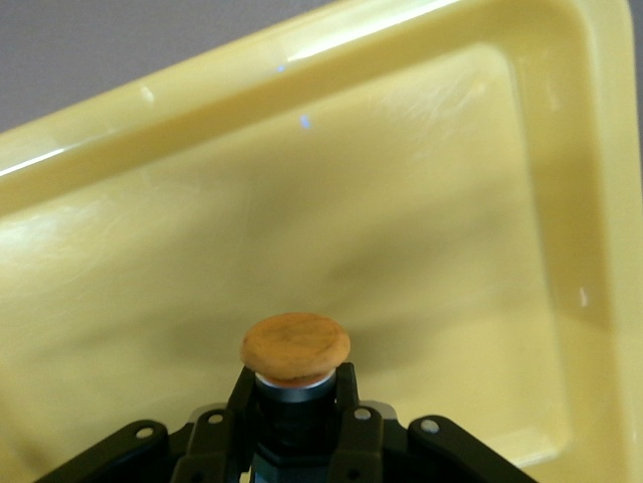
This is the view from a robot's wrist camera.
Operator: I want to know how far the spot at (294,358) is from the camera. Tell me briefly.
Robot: About 12.4 centimeters from the camera.
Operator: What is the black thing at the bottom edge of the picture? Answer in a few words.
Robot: The robot's gripper
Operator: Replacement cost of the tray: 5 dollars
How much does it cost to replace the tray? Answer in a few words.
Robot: 5 dollars
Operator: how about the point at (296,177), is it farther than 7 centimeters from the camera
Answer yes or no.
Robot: yes
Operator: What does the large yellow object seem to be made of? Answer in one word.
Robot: Plastic
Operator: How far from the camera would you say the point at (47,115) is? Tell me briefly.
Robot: About 15.2 centimeters.
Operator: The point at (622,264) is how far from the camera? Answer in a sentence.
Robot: It's about 14.8 centimeters away.
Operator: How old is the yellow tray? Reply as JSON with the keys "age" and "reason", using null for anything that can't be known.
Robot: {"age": null, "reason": "The photo can't show how old the tray is."}
